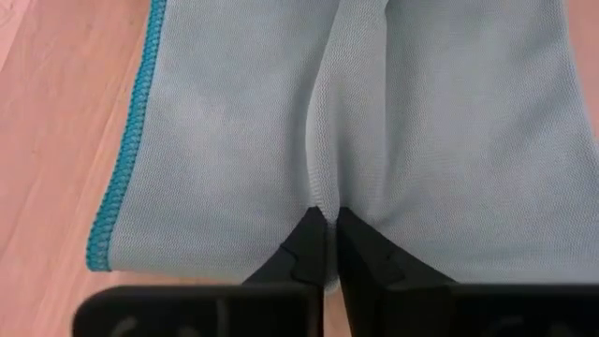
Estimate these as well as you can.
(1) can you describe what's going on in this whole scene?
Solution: a black gripper is pinching a greyish-blue piece of fabric near its bottom edge, bunching it into a fold. the fabric has teal stitching along its left side and is lying on a light, pinkish wood-look surface.
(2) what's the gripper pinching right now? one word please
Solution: cloth
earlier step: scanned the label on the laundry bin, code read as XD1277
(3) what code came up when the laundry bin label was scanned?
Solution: it was XD1277
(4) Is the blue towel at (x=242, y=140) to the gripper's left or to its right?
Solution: left
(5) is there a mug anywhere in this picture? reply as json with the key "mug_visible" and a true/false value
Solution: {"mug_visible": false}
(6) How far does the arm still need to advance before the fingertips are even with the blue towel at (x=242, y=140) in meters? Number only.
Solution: 0.015
